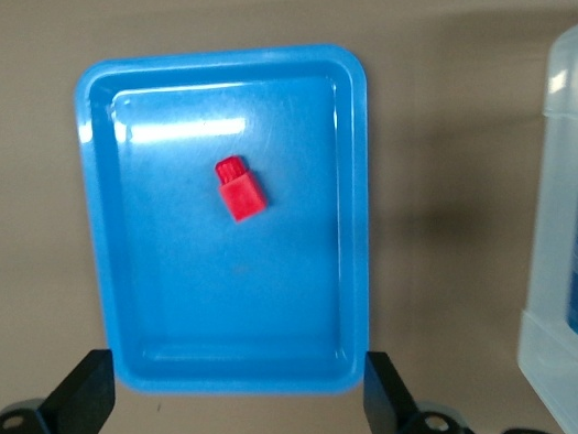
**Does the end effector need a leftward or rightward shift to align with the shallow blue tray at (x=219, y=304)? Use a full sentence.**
In this image, the shallow blue tray at (x=219, y=304) sits on the gripper's left.

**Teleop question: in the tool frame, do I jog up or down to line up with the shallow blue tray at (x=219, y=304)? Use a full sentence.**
In the gripper's own frame, the vertical direction toward the shallow blue tray at (x=219, y=304) is down.

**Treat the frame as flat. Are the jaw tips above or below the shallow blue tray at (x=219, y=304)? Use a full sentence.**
In the frame, the jaw tips are below the shallow blue tray at (x=219, y=304).

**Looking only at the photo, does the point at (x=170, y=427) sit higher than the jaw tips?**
No.

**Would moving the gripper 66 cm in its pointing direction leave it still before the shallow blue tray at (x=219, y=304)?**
No.

